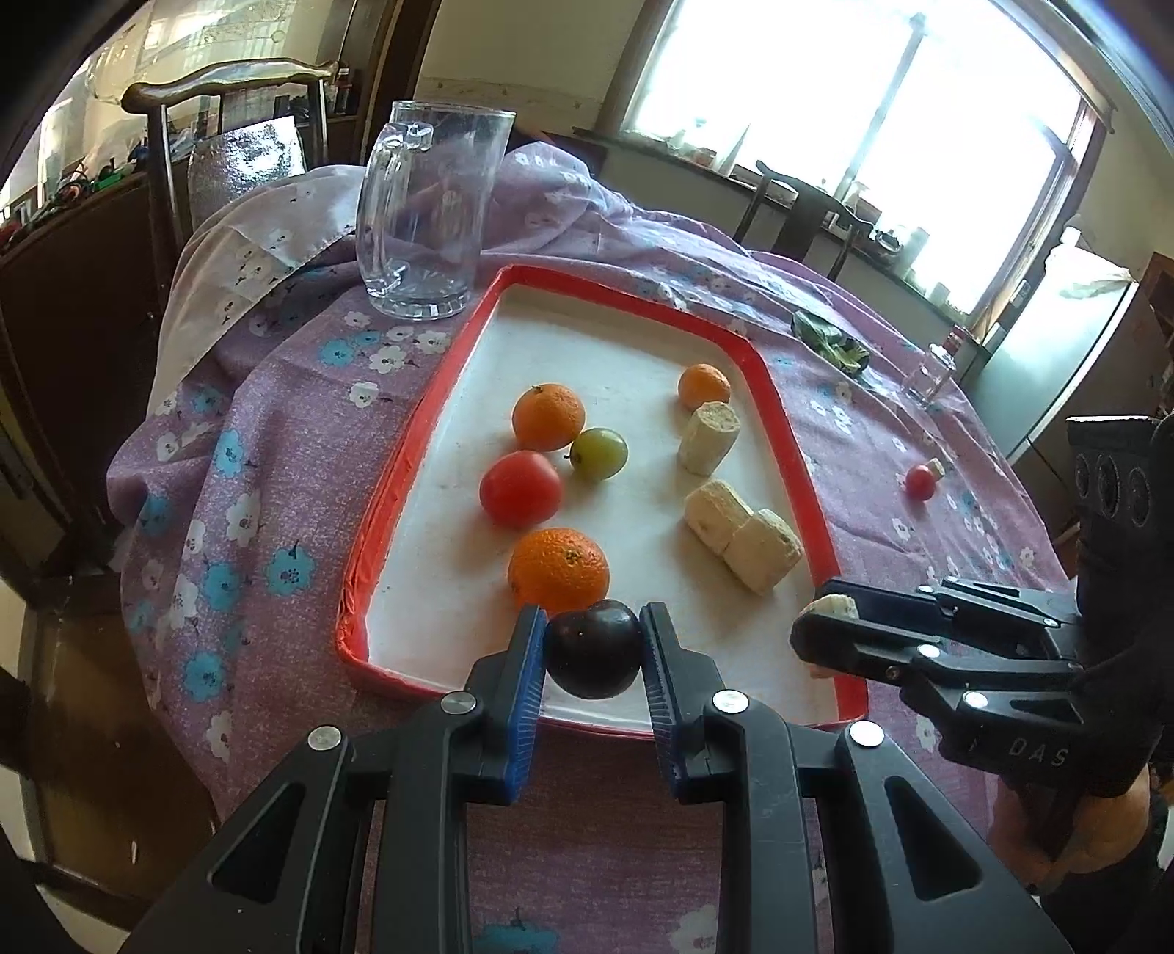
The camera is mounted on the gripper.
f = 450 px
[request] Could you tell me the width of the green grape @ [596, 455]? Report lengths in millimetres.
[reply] Maybe 27 mm.
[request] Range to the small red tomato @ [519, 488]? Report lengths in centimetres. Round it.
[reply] Looks like 18 cm.
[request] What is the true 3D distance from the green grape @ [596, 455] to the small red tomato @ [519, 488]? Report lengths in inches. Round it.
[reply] My estimate is 2 in.
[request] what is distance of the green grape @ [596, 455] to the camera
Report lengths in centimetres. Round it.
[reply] 21 cm from the camera.
